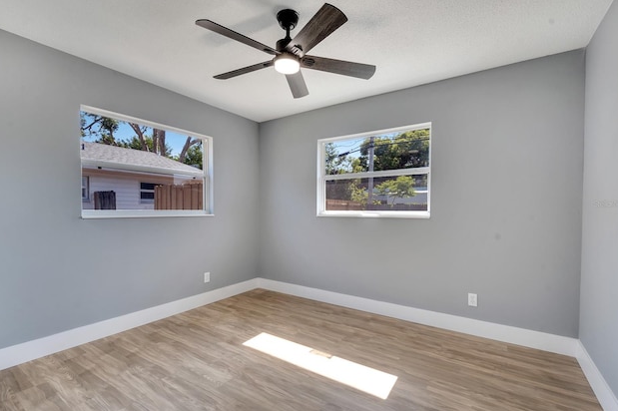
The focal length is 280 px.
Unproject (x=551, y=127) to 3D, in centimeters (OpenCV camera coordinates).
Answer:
(205, -66, 235)

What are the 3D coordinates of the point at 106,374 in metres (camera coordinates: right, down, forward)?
(-1.47, 1.23, 2.05)

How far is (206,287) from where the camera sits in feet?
11.7

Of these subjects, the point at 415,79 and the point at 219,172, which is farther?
the point at 219,172

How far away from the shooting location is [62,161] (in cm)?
239

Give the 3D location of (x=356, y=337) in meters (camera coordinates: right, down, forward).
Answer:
(0.45, 1.25, 2.64)

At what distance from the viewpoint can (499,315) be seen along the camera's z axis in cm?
256

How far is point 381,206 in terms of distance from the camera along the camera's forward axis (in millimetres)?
3319

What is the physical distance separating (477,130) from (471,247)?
44.5 inches

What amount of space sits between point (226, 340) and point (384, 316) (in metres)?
1.72

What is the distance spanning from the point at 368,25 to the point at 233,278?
11.0 ft

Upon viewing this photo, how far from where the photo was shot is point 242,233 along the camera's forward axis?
406 centimetres

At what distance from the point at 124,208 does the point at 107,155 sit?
21.6 inches

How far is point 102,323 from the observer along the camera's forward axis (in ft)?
8.57

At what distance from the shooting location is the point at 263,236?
14.0ft

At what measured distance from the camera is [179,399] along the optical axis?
1800 millimetres

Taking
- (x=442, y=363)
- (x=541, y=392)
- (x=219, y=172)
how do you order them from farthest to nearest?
(x=219, y=172) → (x=442, y=363) → (x=541, y=392)

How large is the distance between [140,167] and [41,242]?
3.50 ft

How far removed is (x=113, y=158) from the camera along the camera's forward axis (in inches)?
109

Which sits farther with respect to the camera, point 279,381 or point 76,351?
point 76,351

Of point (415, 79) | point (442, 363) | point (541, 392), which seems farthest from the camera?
point (415, 79)

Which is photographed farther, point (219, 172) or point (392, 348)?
point (219, 172)

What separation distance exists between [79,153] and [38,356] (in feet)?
5.55
